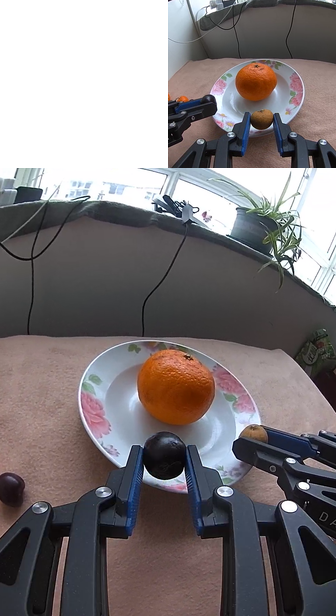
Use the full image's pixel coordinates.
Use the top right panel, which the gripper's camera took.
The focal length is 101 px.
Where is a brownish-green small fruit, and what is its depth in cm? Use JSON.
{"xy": [262, 119], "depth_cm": 10.9}
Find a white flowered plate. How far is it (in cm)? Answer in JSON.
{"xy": [296, 94], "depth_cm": 16.2}
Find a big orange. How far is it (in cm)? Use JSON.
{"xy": [256, 82], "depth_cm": 15.7}
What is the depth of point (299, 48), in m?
0.366
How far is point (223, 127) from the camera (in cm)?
13.6
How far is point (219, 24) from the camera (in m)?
0.375
